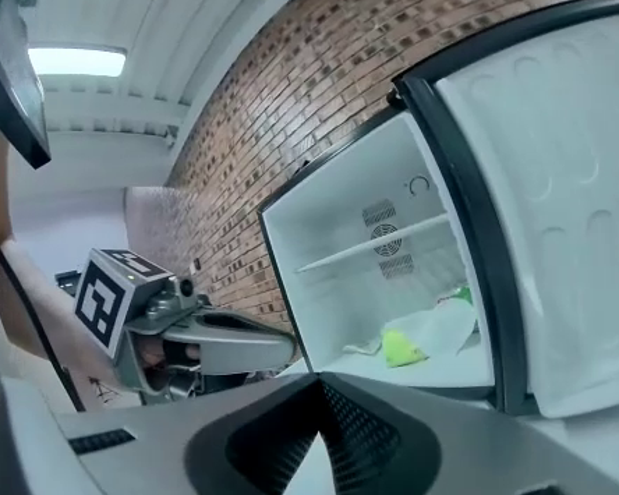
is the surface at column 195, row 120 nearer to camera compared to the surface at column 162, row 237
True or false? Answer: True.
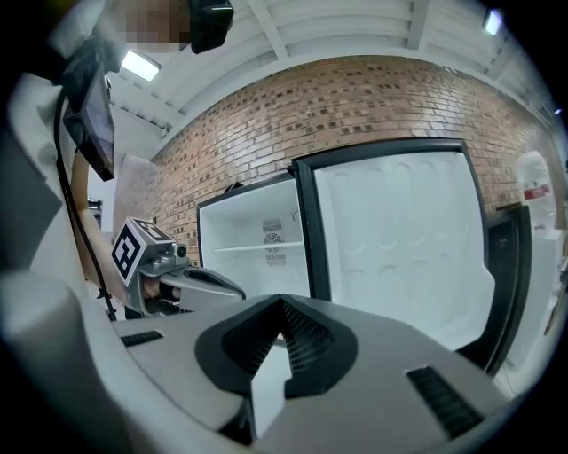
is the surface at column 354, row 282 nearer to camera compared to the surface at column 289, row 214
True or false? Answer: True.
